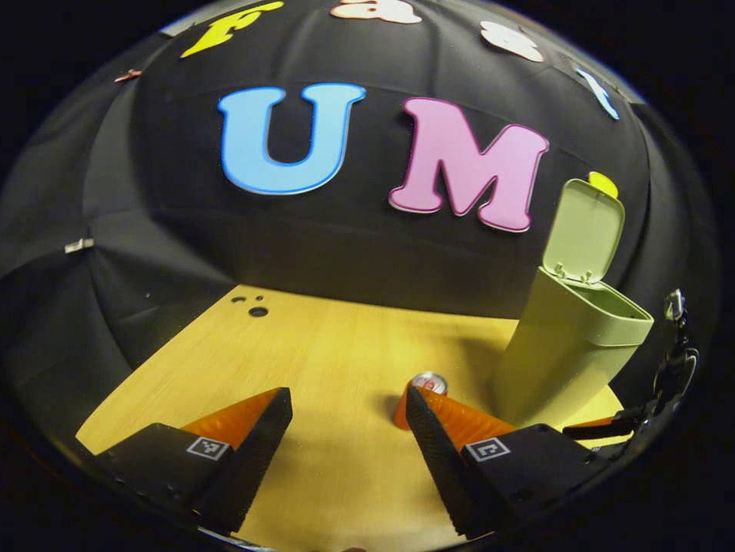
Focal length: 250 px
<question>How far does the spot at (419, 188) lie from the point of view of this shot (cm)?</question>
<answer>Roughly 50.1 centimeters.</answer>
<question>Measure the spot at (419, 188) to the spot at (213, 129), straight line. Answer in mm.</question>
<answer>About 541 millimeters apart.</answer>
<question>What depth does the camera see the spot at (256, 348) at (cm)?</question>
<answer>Roughly 45.3 centimeters from the viewpoint.</answer>
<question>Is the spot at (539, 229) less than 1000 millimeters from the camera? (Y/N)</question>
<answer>Y.</answer>
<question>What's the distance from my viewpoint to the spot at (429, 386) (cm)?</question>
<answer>The depth is 29.1 centimeters.</answer>
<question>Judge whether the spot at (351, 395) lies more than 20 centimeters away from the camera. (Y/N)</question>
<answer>Y.</answer>
